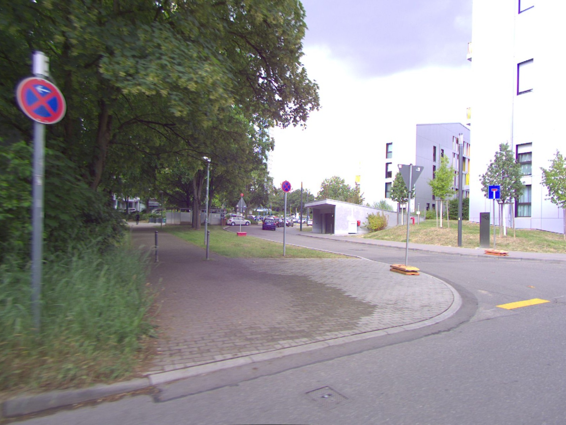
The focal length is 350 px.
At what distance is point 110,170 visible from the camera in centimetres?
1060

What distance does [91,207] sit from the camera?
21.9ft

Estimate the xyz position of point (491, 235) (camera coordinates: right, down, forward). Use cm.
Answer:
(1186, 125, 2025)

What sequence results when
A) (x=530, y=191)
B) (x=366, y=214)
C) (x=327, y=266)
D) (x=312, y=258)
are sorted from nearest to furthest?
(x=327, y=266)
(x=312, y=258)
(x=530, y=191)
(x=366, y=214)

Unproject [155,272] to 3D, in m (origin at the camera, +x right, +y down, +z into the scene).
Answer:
(-3.15, 1.41, 8.46)

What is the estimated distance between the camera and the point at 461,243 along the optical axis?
19495 mm

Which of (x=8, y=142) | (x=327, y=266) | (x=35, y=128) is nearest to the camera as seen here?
(x=8, y=142)

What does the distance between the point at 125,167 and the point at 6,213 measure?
6.44 meters

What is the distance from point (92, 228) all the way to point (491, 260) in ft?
44.1

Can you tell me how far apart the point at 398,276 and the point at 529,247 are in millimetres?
12400

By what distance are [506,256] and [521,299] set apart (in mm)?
9325

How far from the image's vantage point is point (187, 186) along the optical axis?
1964 inches

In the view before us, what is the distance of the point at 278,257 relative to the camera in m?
11.7

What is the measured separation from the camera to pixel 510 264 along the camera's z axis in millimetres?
12245

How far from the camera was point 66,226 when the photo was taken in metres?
6.12

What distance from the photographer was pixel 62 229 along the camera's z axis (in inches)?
234

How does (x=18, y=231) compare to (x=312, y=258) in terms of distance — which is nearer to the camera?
(x=18, y=231)

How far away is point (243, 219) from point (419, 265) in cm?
4962

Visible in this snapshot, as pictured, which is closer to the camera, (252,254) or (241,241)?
(252,254)

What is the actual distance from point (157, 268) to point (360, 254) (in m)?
8.97

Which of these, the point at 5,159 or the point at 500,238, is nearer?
the point at 5,159

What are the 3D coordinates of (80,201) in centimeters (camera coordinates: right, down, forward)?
(-327, -17, 552)

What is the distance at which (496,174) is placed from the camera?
20.0m
